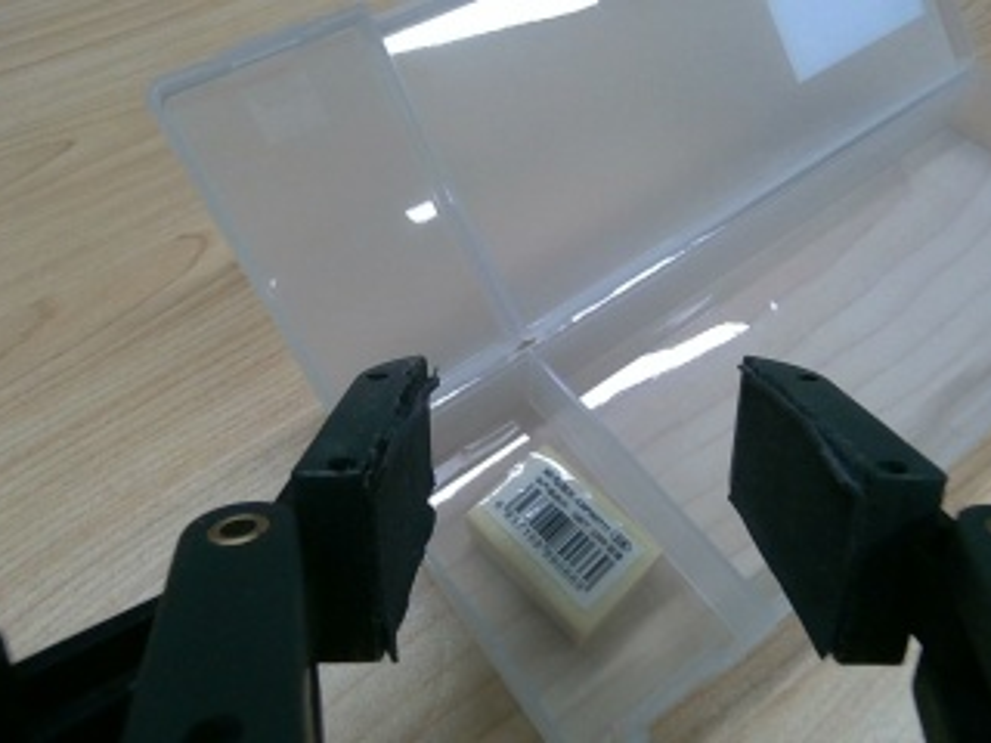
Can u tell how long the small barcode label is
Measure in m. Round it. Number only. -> 0.03
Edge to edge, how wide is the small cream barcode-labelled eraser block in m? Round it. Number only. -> 0.03
